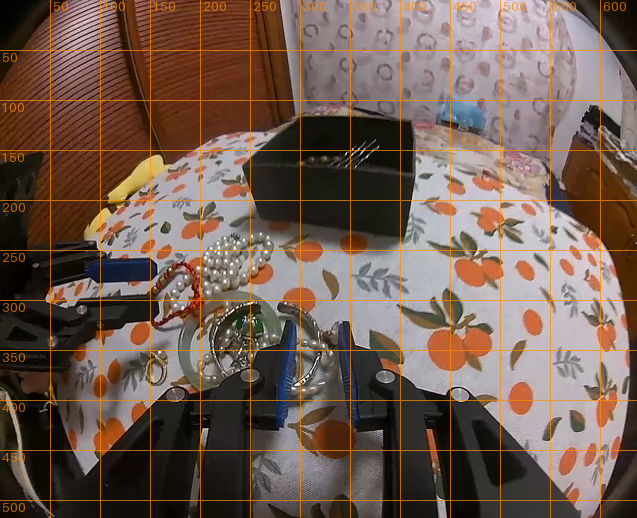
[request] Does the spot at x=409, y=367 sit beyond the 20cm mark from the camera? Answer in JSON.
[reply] {"estimate": false}
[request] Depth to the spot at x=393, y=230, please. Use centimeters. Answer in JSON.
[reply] {"estimate_cm": 17.9}
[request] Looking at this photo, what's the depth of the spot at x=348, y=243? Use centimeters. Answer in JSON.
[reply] {"estimate_cm": 18.5}
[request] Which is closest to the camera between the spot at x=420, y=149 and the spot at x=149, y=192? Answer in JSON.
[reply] {"estimate": "spot at x=149, y=192"}
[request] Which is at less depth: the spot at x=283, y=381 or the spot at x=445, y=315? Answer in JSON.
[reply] {"estimate": "spot at x=283, y=381"}
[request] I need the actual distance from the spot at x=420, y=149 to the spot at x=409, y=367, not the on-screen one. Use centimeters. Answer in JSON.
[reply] {"estimate_cm": 104.1}
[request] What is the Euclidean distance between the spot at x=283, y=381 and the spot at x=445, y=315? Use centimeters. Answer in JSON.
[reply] {"estimate_cm": 10.9}
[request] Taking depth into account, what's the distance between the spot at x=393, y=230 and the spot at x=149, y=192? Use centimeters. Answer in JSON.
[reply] {"estimate_cm": 35.6}
